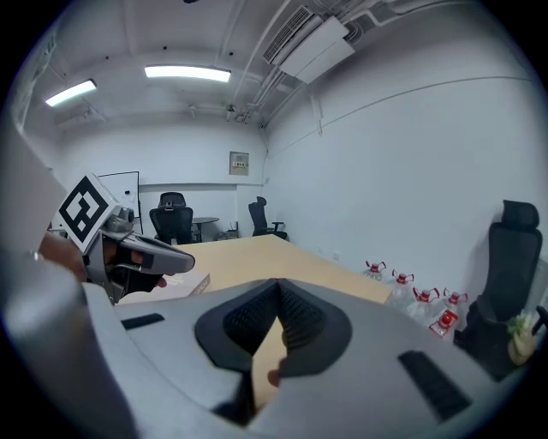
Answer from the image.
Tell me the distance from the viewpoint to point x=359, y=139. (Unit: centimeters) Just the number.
111.7
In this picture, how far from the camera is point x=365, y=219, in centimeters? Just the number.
115.7
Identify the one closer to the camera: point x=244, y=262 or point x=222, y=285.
point x=222, y=285
